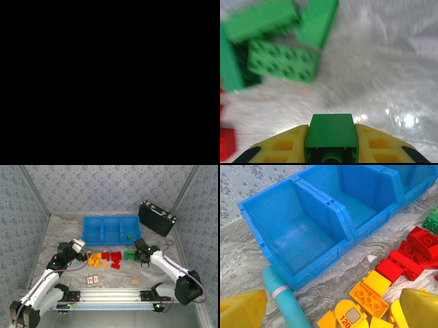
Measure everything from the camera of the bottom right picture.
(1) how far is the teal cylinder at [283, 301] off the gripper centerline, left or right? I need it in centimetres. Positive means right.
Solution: -8.8
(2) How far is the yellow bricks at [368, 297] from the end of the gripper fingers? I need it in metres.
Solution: 0.172
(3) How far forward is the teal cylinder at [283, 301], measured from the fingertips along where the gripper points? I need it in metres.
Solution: 0.105
